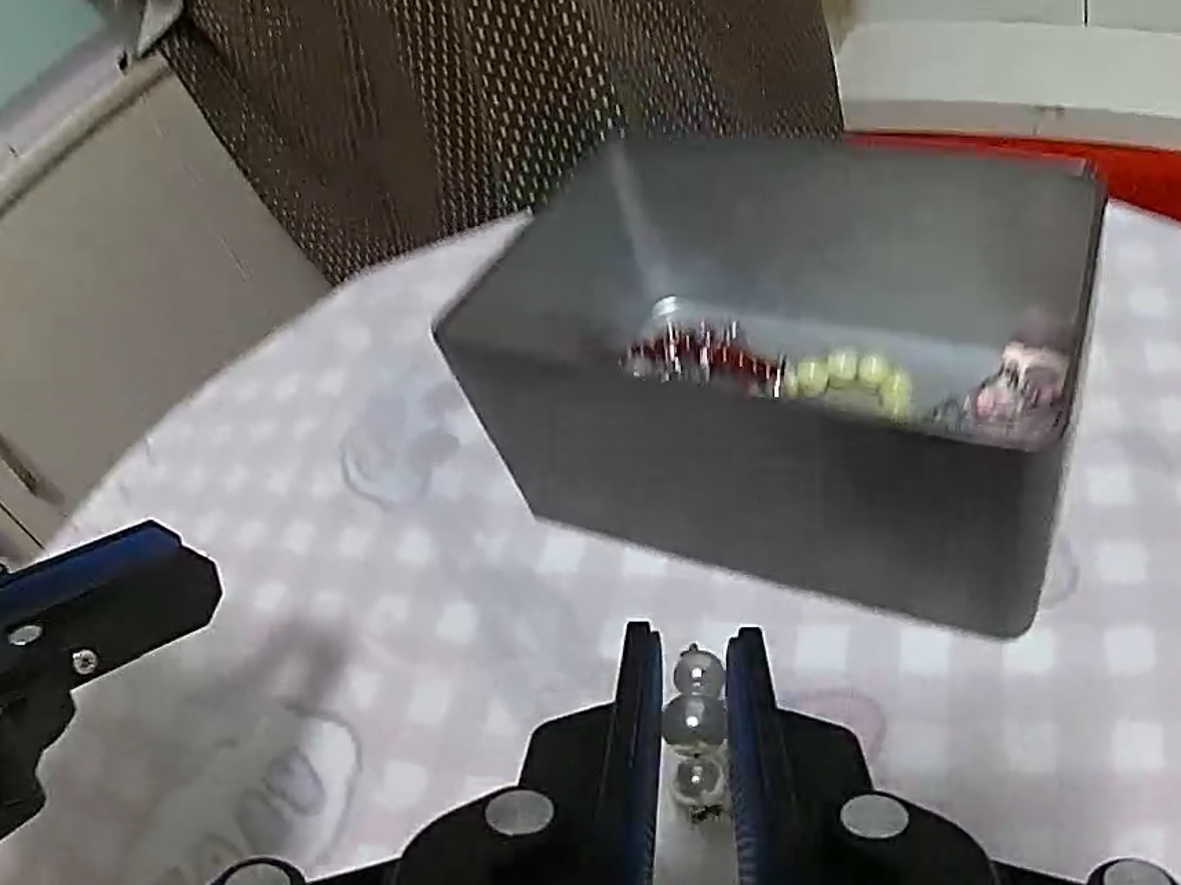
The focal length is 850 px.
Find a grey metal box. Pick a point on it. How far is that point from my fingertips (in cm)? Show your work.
Where the fingertips would meet: at (694, 675), depth: about 12.9 cm
Grey metal box: at (914, 254), depth: about 22.4 cm
Forward = object depth - fingertip depth = 22.4 - 12.9 = 9.5 cm
Right of the fingertips: about 6.1 cm
Down from the fingertips: about -8.8 cm
Total distance = sqrt(forward^2 + right^2 + down^2) = sqrt(9.5^2 + 6.1^2 + (-8.8)^2) = 14.3 cm
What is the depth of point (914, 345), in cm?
24.5
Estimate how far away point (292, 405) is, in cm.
30.6
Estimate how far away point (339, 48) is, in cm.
65.9
